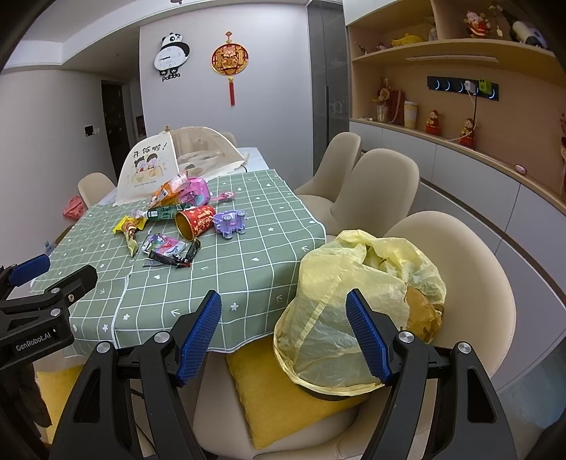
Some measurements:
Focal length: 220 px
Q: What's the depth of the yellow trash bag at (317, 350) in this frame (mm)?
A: 222 millimetres.
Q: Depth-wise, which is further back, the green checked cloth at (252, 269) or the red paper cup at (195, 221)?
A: The red paper cup.
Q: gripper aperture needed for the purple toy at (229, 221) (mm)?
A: 70 millimetres.
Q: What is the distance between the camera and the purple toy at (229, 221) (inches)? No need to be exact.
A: 18 inches.
